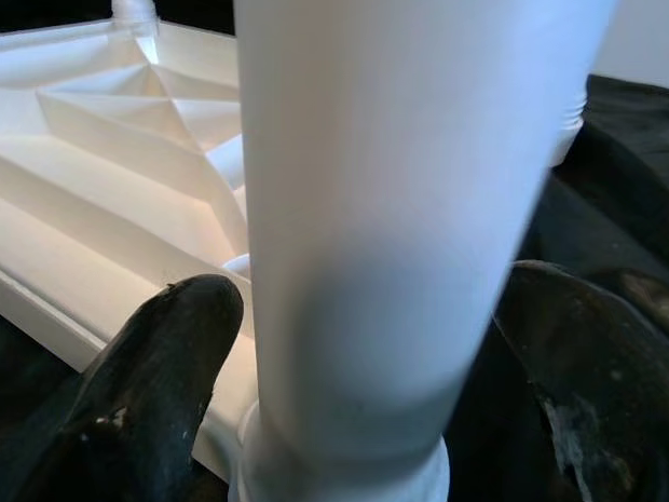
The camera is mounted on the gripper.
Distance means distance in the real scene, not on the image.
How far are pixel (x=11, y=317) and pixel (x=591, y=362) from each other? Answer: 19 centimeters
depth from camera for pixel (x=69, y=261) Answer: 17 centimeters
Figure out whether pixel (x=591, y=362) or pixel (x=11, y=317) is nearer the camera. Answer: pixel (x=591, y=362)
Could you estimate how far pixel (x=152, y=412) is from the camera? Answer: 6 centimeters
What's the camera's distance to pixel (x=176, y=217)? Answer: 20 centimeters
